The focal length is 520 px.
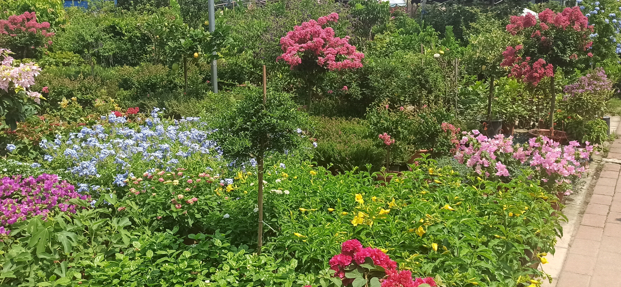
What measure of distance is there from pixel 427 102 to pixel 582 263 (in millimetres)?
3593

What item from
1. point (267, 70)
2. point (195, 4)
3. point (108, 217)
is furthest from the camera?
point (195, 4)

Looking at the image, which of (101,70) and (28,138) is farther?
(101,70)

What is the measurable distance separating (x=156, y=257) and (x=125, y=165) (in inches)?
57.9

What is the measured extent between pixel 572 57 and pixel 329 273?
17.5 ft

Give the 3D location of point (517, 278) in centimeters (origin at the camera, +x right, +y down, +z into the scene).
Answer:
(127, 83, 319)

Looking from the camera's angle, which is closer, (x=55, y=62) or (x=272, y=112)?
(x=272, y=112)

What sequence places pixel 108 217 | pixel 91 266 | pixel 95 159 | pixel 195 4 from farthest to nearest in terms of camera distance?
pixel 195 4, pixel 95 159, pixel 108 217, pixel 91 266

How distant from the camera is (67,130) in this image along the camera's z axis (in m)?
6.16

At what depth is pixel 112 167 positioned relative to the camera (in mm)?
4617

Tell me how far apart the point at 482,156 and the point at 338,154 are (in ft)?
5.35

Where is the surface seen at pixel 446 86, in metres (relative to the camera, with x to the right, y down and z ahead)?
(2.00, -0.84, 7.62)

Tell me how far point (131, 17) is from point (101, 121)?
887 cm

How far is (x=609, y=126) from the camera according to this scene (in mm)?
8012

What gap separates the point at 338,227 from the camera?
11.8ft

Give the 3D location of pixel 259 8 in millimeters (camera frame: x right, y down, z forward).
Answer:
(-1365, -3646, 13849)

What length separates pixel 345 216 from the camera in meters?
3.88

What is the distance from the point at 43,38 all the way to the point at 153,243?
10.4m

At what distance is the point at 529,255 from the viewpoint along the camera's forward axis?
374 centimetres

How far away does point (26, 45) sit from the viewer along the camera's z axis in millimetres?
11818

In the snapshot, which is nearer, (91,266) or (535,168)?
(91,266)

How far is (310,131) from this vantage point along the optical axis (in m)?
6.53

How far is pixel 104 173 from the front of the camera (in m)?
4.46
